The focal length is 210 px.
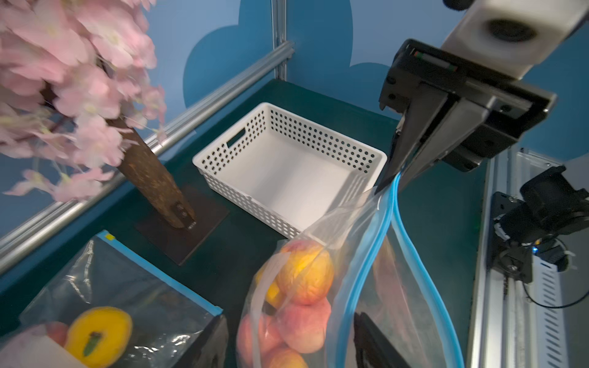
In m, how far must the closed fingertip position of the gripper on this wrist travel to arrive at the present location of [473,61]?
0.182

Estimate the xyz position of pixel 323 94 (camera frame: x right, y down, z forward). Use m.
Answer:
(0.109, -0.322, 0.680)

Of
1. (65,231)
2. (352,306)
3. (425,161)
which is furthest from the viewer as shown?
(65,231)

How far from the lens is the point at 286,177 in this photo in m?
0.487

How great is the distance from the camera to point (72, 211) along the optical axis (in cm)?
37.3

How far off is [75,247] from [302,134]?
519mm

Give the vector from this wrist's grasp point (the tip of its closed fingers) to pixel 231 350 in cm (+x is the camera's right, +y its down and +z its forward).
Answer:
(-9.0, 16.5, 21.9)

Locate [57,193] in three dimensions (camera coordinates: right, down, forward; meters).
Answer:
(-0.203, -0.005, 0.179)

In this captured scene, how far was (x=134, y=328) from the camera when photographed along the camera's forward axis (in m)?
0.320

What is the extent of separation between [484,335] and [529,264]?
154 mm

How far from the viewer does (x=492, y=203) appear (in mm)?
446

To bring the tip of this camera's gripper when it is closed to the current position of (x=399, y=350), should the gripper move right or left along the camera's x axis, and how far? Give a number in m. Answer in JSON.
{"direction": "right", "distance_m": 0.067}

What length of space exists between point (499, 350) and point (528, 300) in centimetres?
10.9

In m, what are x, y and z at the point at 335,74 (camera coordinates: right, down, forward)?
(0.146, -0.377, 0.662)

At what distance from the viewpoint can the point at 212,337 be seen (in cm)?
7.7

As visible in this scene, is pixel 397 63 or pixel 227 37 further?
pixel 227 37

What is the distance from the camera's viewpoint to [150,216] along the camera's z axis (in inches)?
16.71

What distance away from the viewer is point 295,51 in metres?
0.675

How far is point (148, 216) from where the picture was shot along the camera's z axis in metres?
0.425

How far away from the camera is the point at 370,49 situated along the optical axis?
0.577m

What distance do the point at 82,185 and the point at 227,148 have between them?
0.307 meters

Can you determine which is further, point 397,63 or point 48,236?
point 48,236

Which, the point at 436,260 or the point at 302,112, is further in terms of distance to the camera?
the point at 302,112

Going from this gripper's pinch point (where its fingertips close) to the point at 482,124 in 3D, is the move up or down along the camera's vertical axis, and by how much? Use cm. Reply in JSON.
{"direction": "up", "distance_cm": 9.7}

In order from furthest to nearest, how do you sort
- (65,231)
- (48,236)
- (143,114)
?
(65,231), (48,236), (143,114)

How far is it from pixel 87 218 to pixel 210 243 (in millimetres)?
258

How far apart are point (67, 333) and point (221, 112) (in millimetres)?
520
